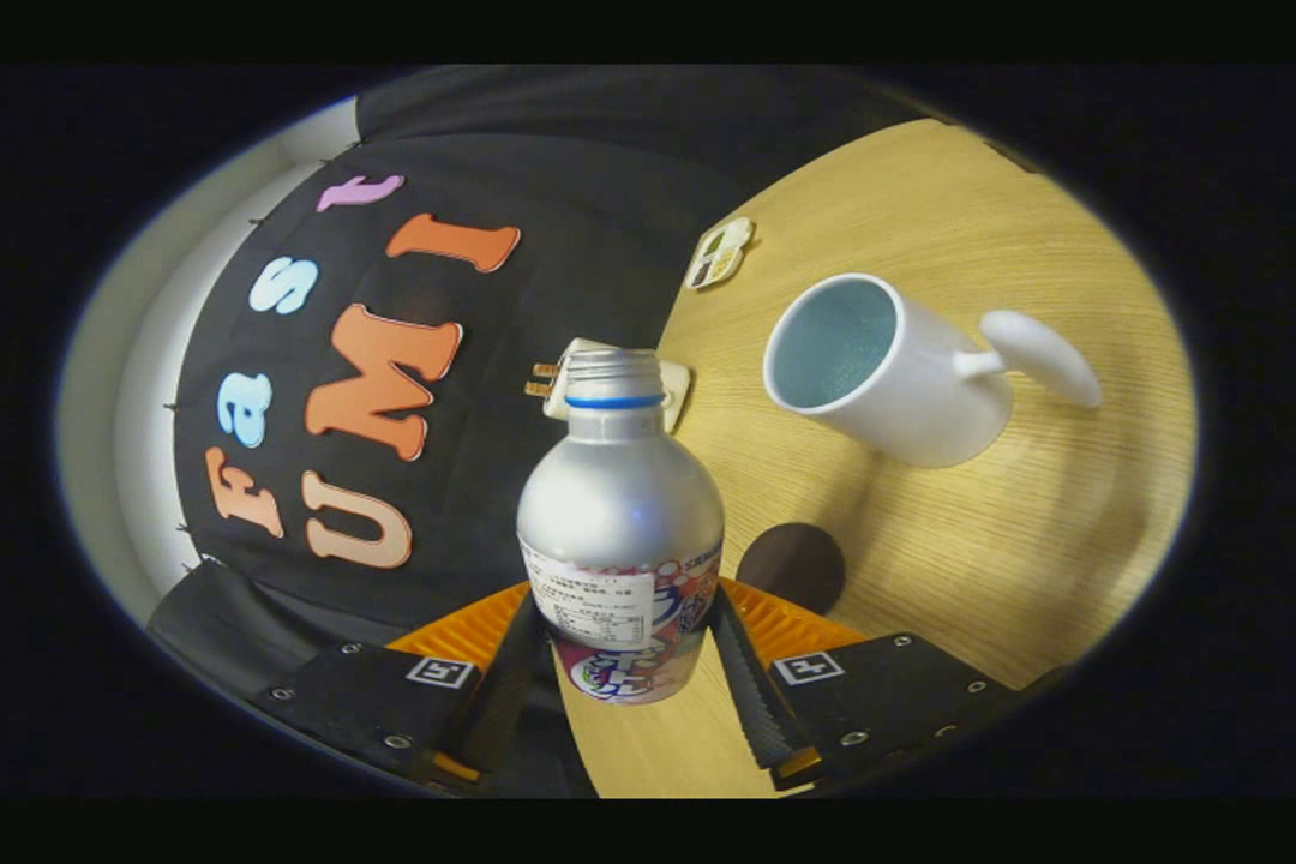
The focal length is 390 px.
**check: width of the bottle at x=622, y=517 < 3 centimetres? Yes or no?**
no

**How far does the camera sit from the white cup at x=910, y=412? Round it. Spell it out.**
eleven centimetres

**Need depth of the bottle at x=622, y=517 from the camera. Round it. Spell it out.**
nine centimetres

